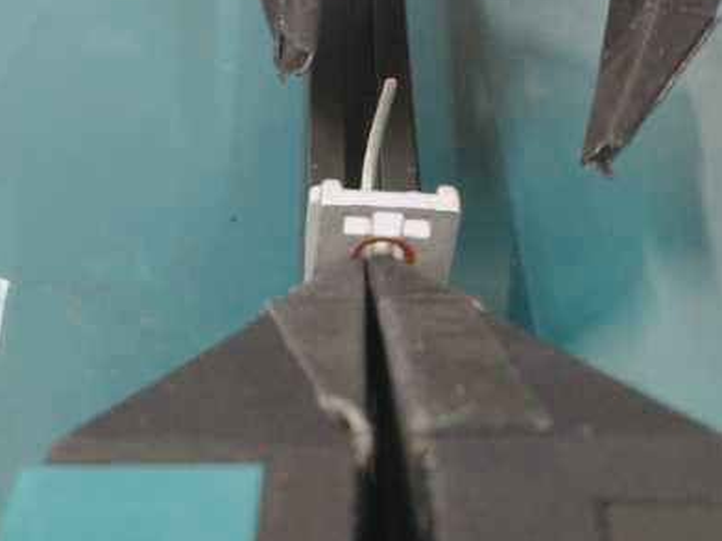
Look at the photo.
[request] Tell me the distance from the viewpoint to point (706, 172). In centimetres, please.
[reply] 27.4 centimetres
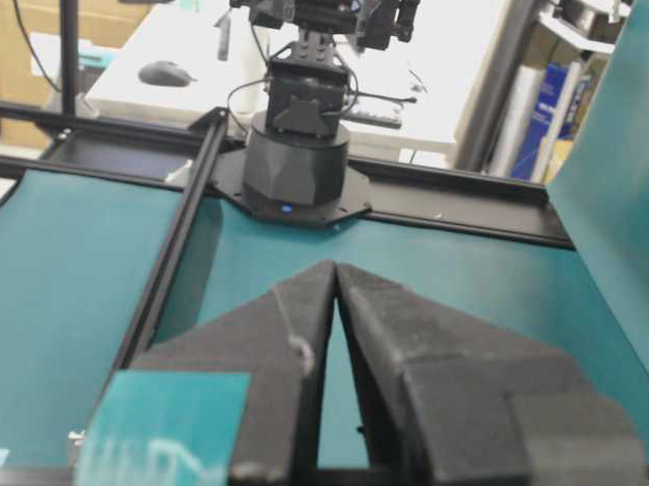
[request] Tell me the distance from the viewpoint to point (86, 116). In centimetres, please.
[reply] 101.0 centimetres
